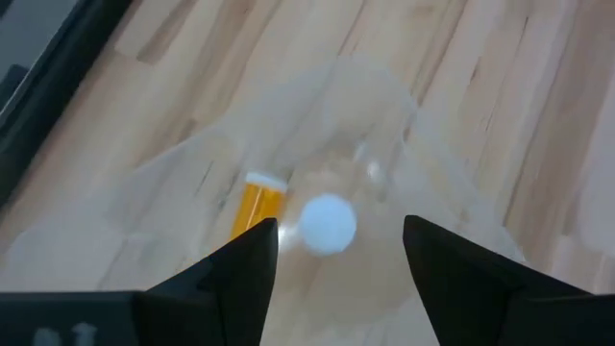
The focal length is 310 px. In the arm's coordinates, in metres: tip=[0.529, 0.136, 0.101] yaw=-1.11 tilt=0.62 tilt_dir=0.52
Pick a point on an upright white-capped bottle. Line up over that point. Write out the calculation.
Upright white-capped bottle: at (328, 223)
Going straight down, the gripper lands at: (336, 237)
Gap right in the picture ≈ -0.004 m
Gap up in the picture ≈ 0.006 m
Picture right, in the arm's axes = (cos(yaw), sin(yaw)) = (cos(-1.11), sin(-1.11)) = (0.445, -0.896)
Picture up, in the arm's axes = (-sin(yaw), cos(yaw)) = (0.896, 0.445)
Move = gap right * picture right + gap up * picture up = -0.004 * (0.445, -0.896) + 0.006 * (0.896, 0.445) = (0.004, 0.006) m
Goal = tip + move = (0.529, 0.136) + (0.004, 0.006) = (0.533, 0.142) m
Distance to move = sqrt(0.004^2 + 0.006^2) = 0.007 m
Lined up already (within 0.02 m)? 0.007 < 0.02, so yes
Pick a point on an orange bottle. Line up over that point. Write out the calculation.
Orange bottle: at (259, 204)
Going straight down, the gripper lands at: (336, 237)
Gap right in the picture ≈ -0.043 m
Gap up in the picture ≈ 0.023 m
Picture right, in the arm's axes = (cos(yaw), sin(yaw)) = (cos(-1.11), sin(-1.11)) = (0.445, -0.896)
Picture up, in the arm's axes = (-sin(yaw), cos(yaw)) = (0.896, 0.445)
Move = gap right * picture right + gap up * picture up = -0.043 * (0.445, -0.896) + 0.023 * (0.896, 0.445) = (0.001, 0.049) m
Goal = tip + move = (0.529, 0.136) + (0.001, 0.049) = (0.530, 0.185) m
Distance to move = sqrt(0.001^2 + 0.049^2) = 0.049 m
Lined up already (within 0.02 m)? 0.049 >= 0.02, so no
